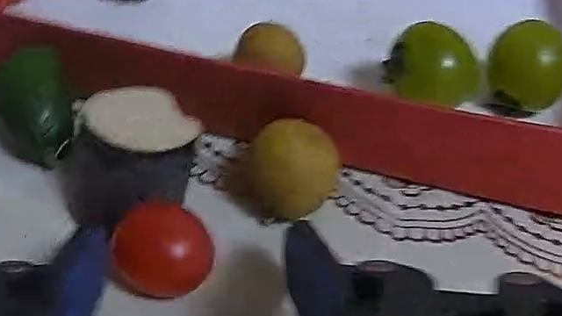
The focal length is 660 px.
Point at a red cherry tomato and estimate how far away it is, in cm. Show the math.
Pixel: (161, 249)
Edge pixels: (162, 202), (162, 299)
Size in the image = 299 - 202 = 97 px
Real size ≈ 2.5 cm
Depth = focal length · real size / size in the image = 660 · 2.5 / 97 = 17.0 cm
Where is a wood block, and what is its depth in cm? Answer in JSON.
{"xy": [134, 161], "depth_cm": 17.1}
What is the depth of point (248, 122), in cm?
21.0
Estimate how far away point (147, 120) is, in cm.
18.3
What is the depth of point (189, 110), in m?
0.216
